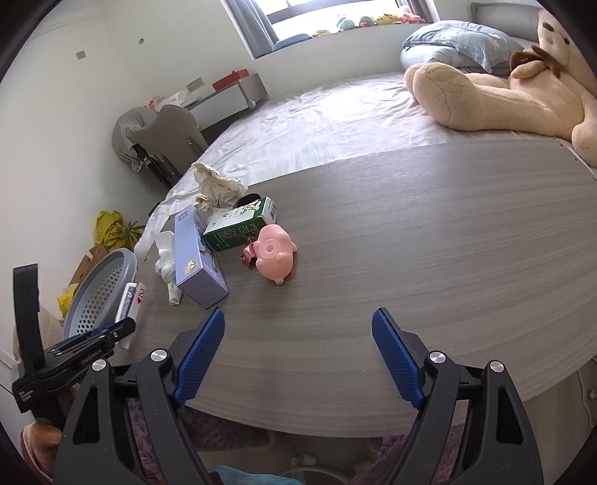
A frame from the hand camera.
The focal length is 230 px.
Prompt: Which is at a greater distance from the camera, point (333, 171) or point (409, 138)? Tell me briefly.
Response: Point (409, 138) is the farther one.

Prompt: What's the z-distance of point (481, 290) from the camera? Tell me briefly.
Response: About 12 centimetres from the camera.

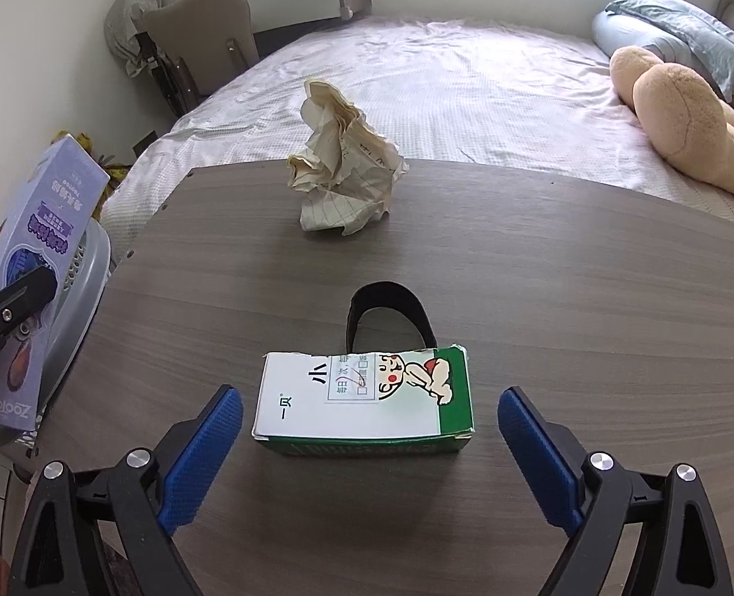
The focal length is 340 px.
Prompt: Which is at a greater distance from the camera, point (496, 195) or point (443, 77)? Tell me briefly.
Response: Point (443, 77) is the farther one.

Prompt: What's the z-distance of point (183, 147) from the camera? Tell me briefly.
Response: About 54 centimetres from the camera.

